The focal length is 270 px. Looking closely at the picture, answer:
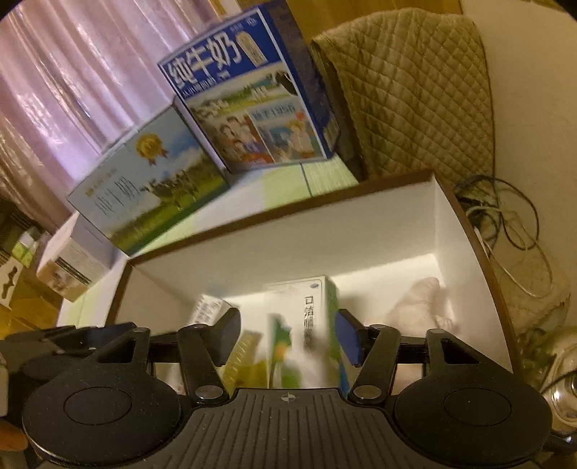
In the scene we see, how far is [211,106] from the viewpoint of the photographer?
405 mm

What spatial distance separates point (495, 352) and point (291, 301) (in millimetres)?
193

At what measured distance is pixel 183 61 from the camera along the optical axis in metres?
0.336

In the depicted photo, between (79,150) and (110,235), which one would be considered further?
(79,150)

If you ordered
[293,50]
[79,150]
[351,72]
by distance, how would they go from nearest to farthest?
[293,50] < [351,72] < [79,150]

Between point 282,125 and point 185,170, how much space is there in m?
0.189

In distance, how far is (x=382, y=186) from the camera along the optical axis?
0.669 feet

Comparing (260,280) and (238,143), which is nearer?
(260,280)

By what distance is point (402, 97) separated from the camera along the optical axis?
44.2 cm

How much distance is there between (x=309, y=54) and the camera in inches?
13.90

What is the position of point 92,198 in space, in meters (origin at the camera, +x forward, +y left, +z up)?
(0.406, 0.368, 0.096)

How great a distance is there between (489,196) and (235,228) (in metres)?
0.720

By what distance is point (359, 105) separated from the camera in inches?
18.02

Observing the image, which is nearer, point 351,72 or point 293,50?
point 293,50

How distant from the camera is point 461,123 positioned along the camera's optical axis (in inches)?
19.60

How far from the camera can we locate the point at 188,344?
8.1cm

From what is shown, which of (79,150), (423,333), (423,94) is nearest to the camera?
(423,333)

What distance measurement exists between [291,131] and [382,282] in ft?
0.919

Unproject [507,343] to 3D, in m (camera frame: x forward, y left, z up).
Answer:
(0.101, -0.117, -0.050)

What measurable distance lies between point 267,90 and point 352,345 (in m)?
0.379

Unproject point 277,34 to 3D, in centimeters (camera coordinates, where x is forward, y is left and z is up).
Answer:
(27.5, 1.3, 28.6)

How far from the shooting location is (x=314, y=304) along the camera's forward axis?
25.5 centimetres

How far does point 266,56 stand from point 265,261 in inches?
11.09
